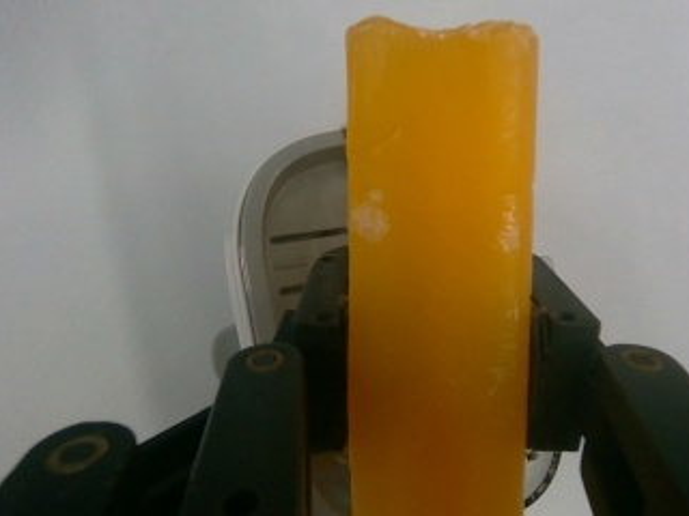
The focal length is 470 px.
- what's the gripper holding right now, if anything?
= It's holding a long, translucent orange bar between its dark jaws.
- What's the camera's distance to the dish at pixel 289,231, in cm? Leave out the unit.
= 14.5
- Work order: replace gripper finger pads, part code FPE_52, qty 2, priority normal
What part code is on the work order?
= FPE_52
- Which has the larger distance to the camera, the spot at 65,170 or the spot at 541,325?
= spot at 65,170
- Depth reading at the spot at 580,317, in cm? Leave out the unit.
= 7.4
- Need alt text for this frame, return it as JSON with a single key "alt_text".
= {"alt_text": "Wrist camera view of a dark gripper holding a translucent orange bar above a pale surface, with a light-coloured tray-like object behind it."}
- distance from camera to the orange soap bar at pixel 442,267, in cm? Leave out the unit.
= 7.2
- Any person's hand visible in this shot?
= No, none visible.
